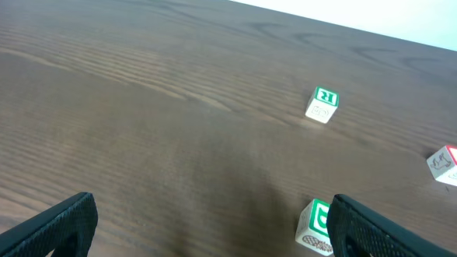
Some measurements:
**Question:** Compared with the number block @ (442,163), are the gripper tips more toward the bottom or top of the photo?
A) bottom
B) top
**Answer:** A

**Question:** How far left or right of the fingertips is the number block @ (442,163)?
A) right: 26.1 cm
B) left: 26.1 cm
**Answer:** A

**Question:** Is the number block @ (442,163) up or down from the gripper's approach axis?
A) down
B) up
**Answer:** A

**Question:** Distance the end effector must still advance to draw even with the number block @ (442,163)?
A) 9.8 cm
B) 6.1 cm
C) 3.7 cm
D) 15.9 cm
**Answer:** D

